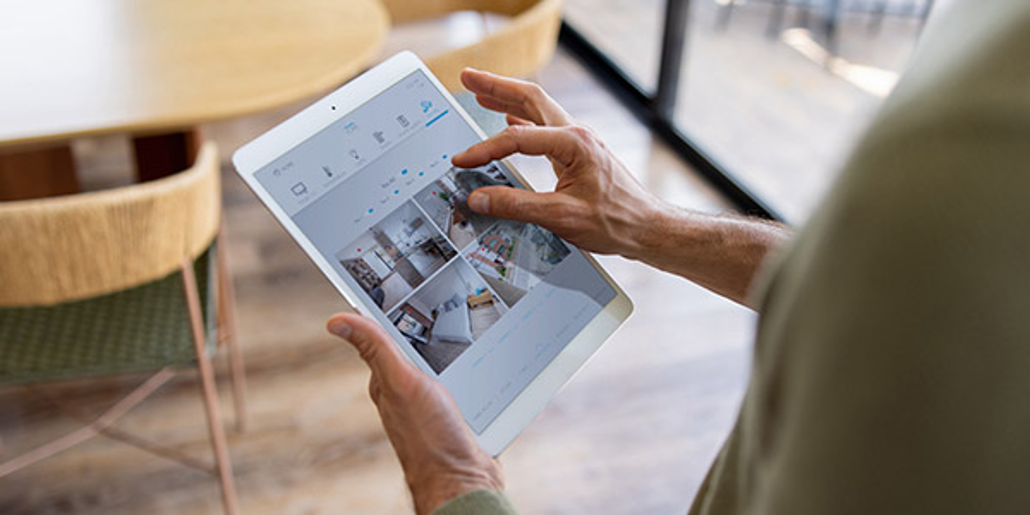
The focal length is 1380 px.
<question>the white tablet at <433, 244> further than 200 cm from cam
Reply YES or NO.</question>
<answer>NO</answer>
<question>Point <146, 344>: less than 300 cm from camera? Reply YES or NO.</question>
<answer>YES</answer>
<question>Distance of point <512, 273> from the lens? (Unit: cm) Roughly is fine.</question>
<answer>86 cm</answer>
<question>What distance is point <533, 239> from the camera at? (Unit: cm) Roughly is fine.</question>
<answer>87 cm</answer>
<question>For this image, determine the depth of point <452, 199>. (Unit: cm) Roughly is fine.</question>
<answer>86 cm</answer>
